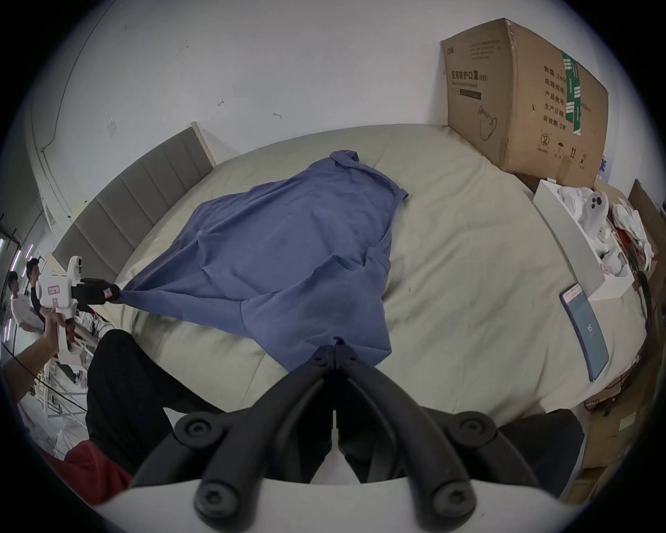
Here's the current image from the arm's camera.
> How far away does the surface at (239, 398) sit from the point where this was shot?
The camera is 18.5 centimeters from the surface at (239, 398).
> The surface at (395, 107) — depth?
I'd estimate 76.2 centimeters.
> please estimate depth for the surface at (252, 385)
About 19.4 centimeters.
